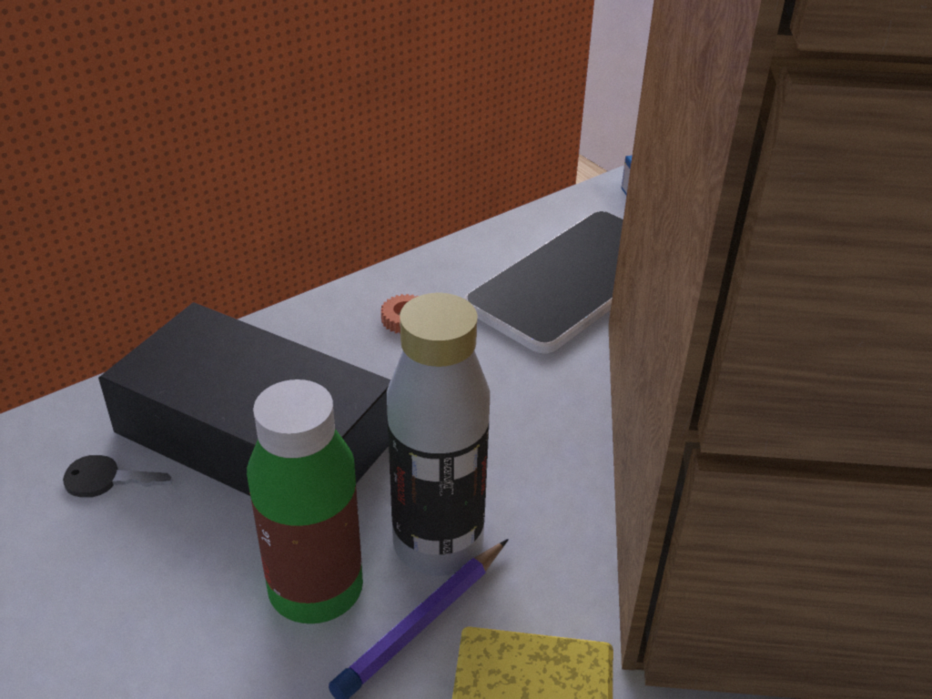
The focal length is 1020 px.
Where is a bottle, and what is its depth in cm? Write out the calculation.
Pixel: (305, 504)
Edge pixels: (252, 507), (356, 495)
Apparent size = sqrt((356 - 252)^2 + (507 - 495)^2) = 105 px
Physical size ≈ 4.1 cm
Depth = focal length * physical size / apparent size = 1020 * 4.1 / 105 = 39.8 cm
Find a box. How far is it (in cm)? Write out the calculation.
Pixel: (218, 386)
Edge pixels: (216, 479), (273, 334)
Apparent size = sqrt((273 - 216)^2 + (479 - 334)^2) = 156 px
Physical size ≈ 8.1 cm
Depth = focal length * physical size / apparent size = 1020 * 8.1 / 156 = 53.0 cm
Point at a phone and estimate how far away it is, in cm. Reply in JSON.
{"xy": [554, 286], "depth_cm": 62.2}
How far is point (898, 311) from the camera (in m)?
0.286
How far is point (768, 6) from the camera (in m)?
0.245
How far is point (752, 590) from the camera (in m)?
0.370
